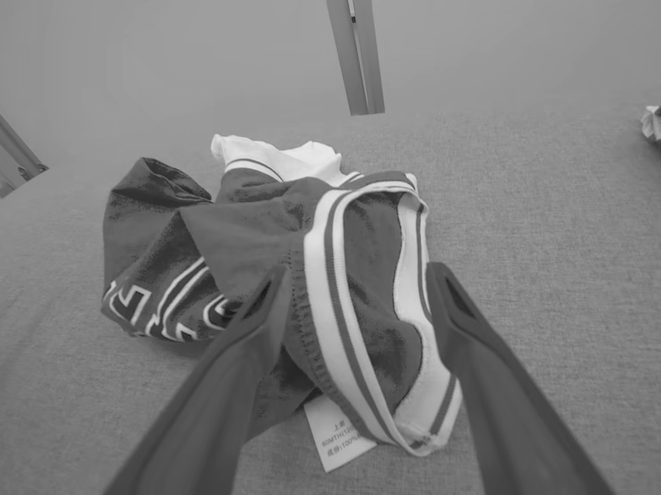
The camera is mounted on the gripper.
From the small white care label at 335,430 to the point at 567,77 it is seventy centimetres.
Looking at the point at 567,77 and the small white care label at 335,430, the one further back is the point at 567,77.
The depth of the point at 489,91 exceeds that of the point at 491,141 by thirty-two centimetres.
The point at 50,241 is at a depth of thirty-five centimetres.
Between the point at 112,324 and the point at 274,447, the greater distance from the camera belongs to the point at 112,324.
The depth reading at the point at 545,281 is eighteen centimetres.
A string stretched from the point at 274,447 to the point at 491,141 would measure twenty-nine centimetres.
